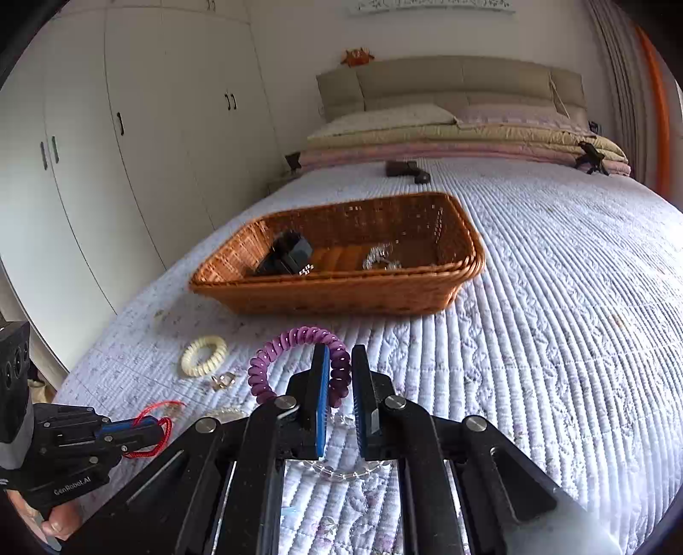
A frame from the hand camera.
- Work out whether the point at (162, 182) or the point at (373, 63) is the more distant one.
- The point at (373, 63).
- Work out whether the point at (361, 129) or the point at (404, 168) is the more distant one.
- The point at (361, 129).
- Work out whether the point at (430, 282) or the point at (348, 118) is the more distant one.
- The point at (348, 118).
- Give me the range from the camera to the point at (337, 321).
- Approx. 24.4 centimeters.
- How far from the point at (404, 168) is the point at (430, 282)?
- Approx. 67.1 centimeters.
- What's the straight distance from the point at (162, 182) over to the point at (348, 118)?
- Approx. 100.0 centimeters.
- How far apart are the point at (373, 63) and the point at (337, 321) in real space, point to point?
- Approx. 176.8 centimeters.
